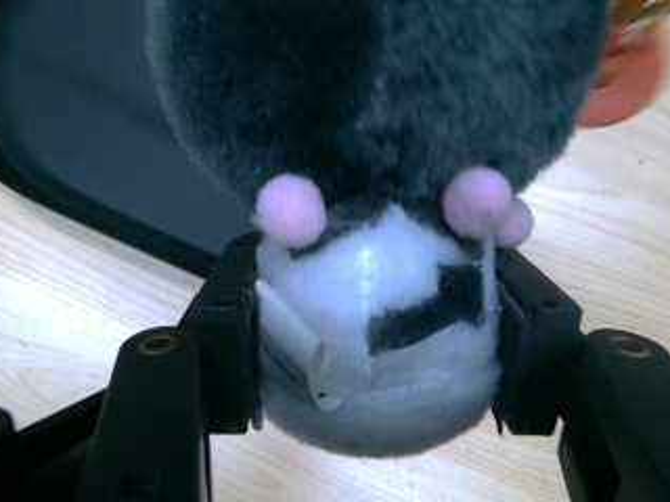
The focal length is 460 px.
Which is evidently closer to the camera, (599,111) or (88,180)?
(599,111)

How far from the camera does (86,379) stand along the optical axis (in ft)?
0.807

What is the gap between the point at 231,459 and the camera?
0.249m

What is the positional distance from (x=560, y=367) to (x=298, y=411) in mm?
44

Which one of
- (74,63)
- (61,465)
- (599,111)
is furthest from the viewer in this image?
(74,63)

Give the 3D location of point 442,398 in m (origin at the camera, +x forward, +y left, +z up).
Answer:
(0.073, -0.017, -0.024)

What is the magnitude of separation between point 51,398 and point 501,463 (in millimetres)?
253

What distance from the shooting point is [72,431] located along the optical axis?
2.58 inches

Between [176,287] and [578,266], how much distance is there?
0.745 ft

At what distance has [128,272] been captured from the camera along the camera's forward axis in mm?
248

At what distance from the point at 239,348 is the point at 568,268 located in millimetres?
239

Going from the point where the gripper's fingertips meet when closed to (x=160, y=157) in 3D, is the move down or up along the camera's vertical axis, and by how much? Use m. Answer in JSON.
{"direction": "up", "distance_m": 0.057}

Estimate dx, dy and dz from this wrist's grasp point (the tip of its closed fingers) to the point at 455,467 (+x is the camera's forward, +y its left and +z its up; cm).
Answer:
(14.4, -6.1, -11.6)

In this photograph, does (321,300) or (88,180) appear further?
(88,180)

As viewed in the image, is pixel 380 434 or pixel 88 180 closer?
pixel 380 434

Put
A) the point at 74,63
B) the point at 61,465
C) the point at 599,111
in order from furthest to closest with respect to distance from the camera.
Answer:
the point at 74,63 → the point at 599,111 → the point at 61,465

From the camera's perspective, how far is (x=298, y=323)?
7.4 cm

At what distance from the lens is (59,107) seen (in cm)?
24.5

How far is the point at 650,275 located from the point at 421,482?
177mm

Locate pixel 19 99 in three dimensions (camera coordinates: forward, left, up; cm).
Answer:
(24.4, 17.2, 8.3)

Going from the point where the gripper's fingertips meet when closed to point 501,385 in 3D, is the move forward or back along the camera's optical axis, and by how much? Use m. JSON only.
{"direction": "back", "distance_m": 0.032}

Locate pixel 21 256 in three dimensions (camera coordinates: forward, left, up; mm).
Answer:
(245, 171, -3)

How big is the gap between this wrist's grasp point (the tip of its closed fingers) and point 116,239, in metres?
0.186

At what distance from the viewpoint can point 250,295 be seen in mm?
80

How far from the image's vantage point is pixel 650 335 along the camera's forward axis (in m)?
0.264

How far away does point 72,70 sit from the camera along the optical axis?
0.245 m
